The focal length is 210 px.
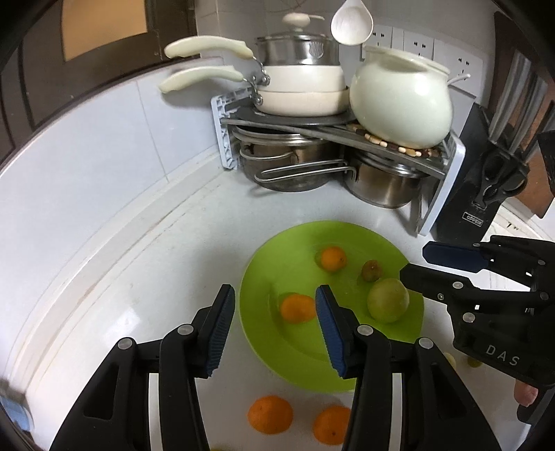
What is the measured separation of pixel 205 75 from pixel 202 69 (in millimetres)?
13

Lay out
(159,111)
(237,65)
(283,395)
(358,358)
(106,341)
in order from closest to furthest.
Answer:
(358,358)
(283,395)
(106,341)
(159,111)
(237,65)

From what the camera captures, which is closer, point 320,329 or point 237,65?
point 320,329

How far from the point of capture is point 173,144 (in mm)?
320

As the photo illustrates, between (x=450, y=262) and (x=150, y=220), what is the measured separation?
0.406 metres

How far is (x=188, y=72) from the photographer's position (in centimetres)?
22.3

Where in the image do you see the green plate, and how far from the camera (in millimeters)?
(302, 368), 175 millimeters

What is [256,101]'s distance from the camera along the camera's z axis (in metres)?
0.294

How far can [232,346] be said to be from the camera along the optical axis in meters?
0.206

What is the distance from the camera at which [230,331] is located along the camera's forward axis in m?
0.218

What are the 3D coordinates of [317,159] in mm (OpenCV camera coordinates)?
(69, -123, 325)

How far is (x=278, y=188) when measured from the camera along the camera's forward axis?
14.76 inches

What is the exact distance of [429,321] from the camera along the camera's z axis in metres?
0.200

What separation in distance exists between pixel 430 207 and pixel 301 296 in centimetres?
21.9

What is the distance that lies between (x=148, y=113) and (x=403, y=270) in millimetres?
377

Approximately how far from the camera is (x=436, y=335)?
0.186 metres

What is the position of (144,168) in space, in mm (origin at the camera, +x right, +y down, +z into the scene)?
(-213, -110, 291)

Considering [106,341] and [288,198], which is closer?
[106,341]
